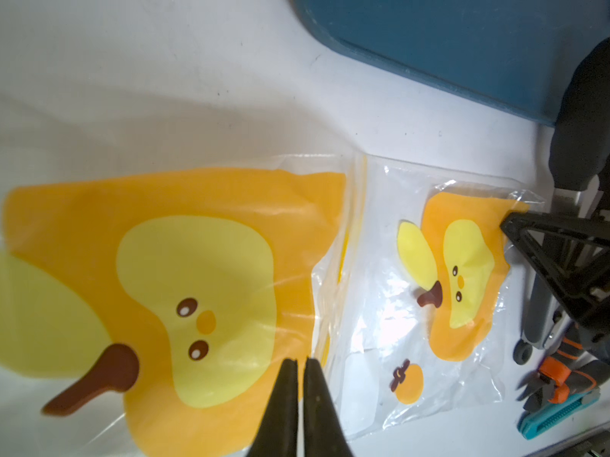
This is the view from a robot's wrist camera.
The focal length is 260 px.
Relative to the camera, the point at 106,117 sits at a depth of 9.7 cm.
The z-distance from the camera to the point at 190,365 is 11.5 cm.
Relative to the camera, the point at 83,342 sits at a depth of 10.0 cm.
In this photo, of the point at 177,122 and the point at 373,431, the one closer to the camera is the point at 177,122.
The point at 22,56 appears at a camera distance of 8.5 cm.
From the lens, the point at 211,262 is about 11.4 cm away.
